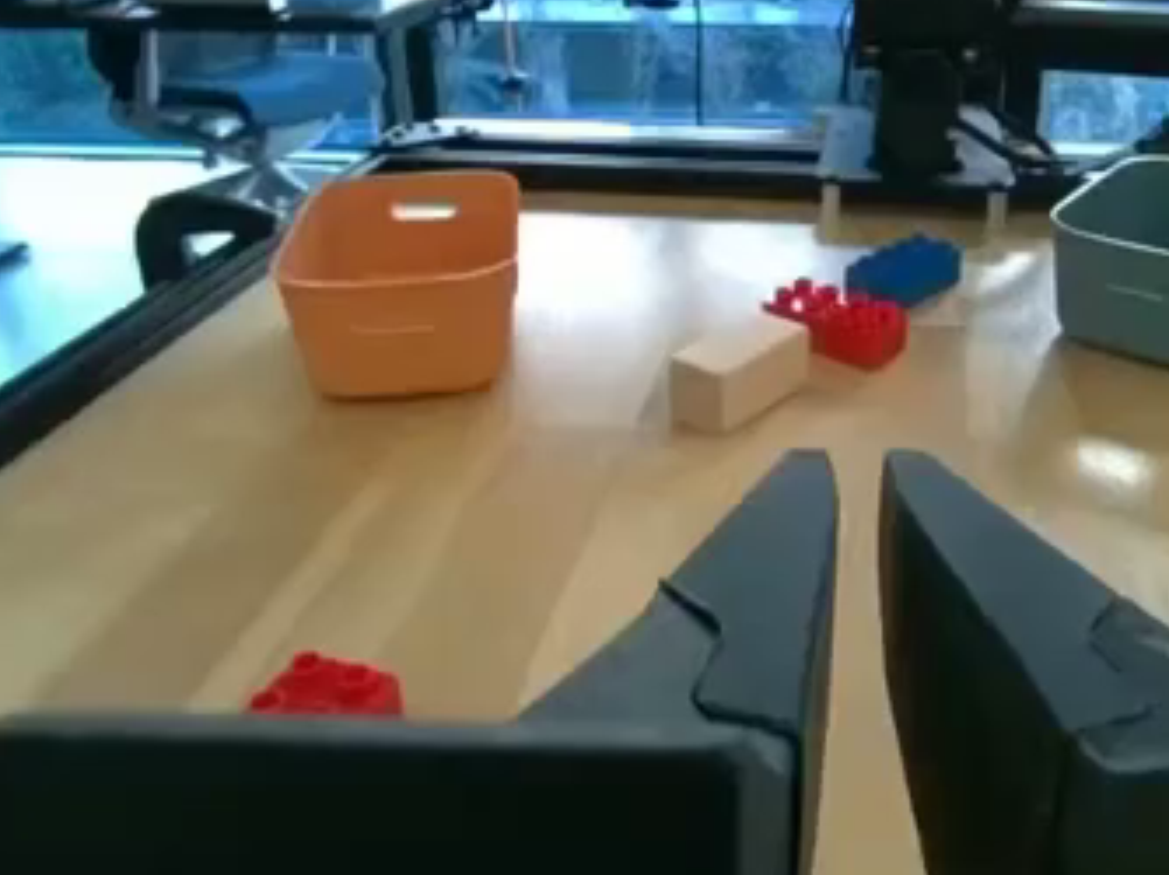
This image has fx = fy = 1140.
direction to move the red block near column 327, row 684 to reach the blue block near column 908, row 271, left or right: right
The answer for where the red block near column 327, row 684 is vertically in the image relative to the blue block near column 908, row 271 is down.
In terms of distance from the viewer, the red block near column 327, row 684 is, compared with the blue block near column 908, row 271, closer.
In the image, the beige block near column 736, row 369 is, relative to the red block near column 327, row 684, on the right.
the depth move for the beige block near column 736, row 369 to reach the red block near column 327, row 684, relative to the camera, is closer
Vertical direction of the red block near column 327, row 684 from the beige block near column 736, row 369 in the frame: down
